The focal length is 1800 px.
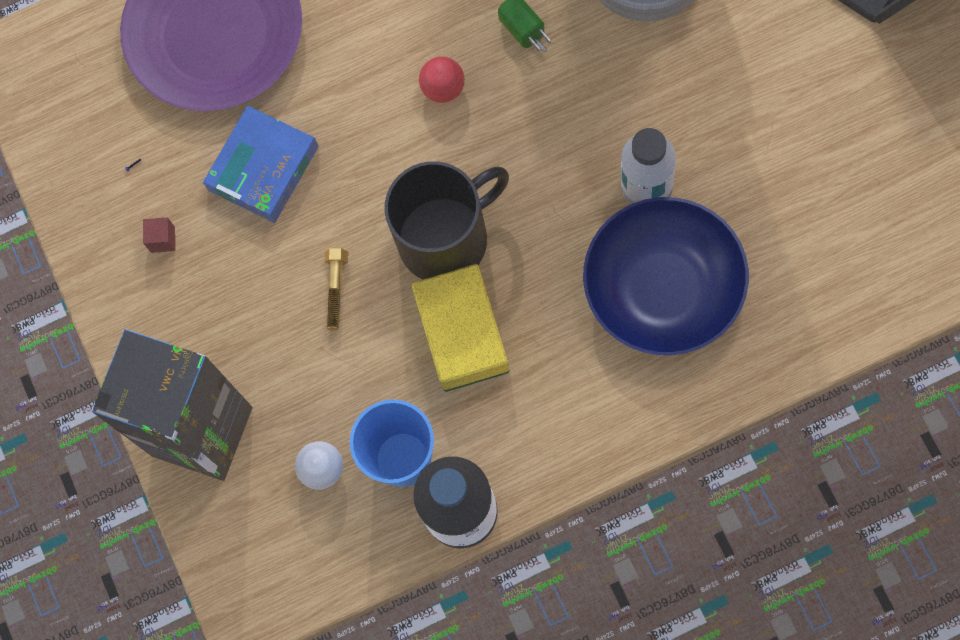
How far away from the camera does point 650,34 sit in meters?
1.702

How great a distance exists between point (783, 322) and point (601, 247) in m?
0.178

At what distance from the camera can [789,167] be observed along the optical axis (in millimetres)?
1658

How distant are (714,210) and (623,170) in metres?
0.109

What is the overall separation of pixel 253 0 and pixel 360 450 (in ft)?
1.556

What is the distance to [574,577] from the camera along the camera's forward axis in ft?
8.002

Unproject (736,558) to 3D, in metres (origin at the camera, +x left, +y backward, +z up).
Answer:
(-0.347, -2.430, -0.323)

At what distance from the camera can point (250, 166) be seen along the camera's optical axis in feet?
5.480

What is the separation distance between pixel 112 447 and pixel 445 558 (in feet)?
3.493

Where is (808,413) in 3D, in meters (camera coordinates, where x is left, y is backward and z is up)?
(-0.453, -2.474, -0.129)

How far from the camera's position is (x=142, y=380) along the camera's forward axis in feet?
4.738

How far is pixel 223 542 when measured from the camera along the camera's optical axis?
63.22 inches

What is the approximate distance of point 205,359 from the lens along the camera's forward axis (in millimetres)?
1450

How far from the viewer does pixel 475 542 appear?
1575 mm

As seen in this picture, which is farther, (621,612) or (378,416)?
(621,612)

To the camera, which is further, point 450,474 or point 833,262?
point 833,262
